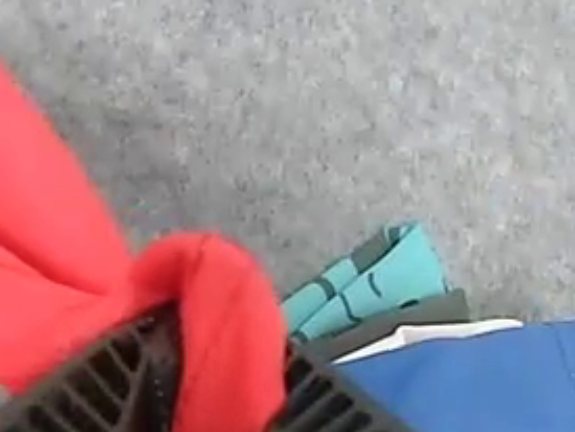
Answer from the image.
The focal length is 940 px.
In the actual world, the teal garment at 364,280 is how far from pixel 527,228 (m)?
0.108 m
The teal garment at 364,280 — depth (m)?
0.357 m
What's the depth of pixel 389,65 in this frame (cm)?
39.4 cm
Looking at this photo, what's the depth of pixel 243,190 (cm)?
34.7 cm
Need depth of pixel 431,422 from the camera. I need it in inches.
11.9 in
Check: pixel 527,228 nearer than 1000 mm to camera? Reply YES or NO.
YES
